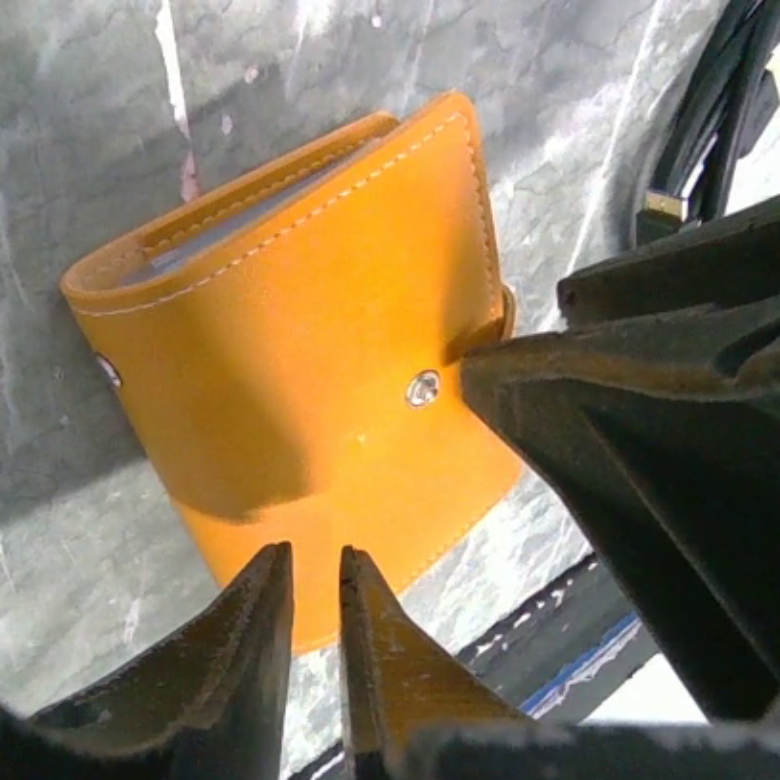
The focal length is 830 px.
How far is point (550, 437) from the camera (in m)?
0.144
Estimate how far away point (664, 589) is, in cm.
13.1
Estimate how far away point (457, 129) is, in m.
0.140
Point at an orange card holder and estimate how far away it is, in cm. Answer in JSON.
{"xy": [286, 311], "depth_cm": 13.7}
